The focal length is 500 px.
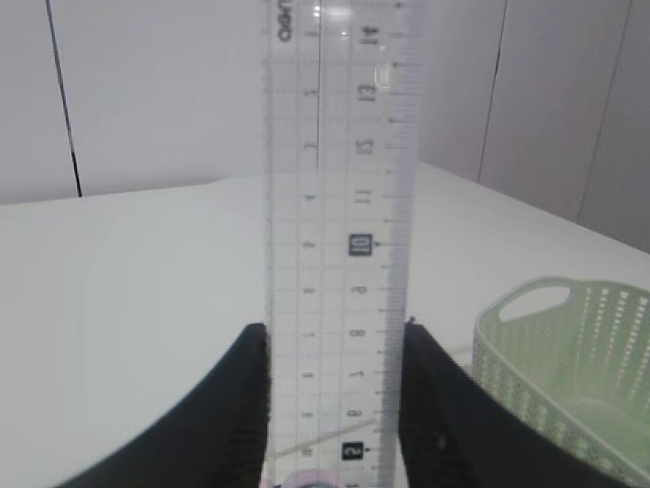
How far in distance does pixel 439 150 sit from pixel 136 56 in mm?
593

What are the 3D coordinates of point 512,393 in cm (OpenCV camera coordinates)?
(9.8, 8.7, 26.5)

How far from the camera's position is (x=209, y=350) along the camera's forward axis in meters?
0.42

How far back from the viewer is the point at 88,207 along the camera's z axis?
27.82 inches

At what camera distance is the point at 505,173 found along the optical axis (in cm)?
111.7

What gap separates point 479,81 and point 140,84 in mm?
639

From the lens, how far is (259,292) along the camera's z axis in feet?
1.66

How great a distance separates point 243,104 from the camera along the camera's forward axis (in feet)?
2.74

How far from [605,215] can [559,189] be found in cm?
12.2

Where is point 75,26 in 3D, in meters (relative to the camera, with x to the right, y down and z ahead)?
(-0.351, -0.282, 0.709)

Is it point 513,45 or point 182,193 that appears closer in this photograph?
point 182,193

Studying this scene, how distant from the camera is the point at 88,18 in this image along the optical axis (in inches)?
28.01

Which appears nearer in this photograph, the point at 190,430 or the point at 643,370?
the point at 190,430

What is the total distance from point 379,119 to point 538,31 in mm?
1072

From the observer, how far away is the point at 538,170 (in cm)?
115.2

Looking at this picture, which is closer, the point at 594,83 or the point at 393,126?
the point at 393,126

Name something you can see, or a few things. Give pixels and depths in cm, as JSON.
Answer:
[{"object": "ruler", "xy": [339, 244], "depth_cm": 10.5}, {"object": "basket", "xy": [569, 355], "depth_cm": 36.4}]

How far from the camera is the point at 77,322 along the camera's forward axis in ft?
1.47
